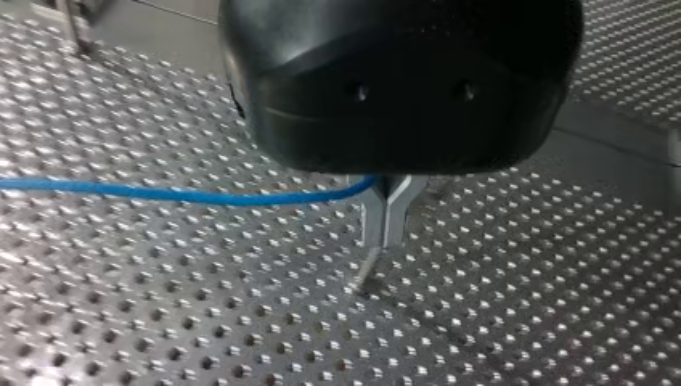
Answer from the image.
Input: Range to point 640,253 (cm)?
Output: 41.2 cm.
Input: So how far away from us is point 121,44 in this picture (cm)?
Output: 42.7 cm.
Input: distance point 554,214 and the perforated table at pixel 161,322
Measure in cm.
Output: 32.0 cm.
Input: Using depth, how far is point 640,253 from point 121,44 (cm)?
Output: 47.8 cm.
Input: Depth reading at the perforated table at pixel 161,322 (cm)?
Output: 30.3 cm.
